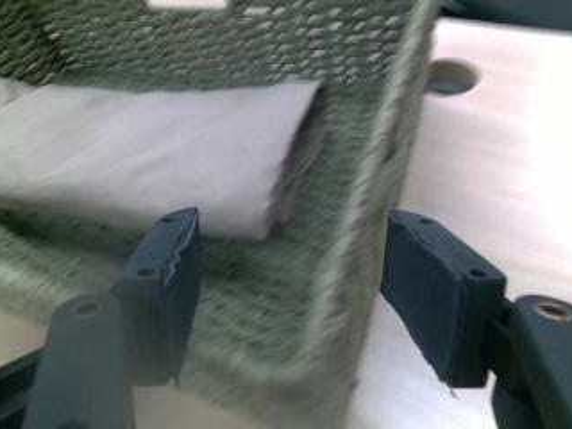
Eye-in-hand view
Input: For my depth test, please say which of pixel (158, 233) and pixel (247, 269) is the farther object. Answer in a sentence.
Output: Pixel (247, 269) is further away.
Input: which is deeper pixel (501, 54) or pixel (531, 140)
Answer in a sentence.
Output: Pixel (501, 54) is the more distant one.
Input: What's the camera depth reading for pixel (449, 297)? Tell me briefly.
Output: Maybe 7.6 cm.
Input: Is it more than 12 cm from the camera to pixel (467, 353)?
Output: nope
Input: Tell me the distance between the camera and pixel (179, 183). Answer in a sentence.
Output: I'd estimate 21.3 cm.
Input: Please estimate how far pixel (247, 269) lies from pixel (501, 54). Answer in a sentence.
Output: It's about 28.4 cm.
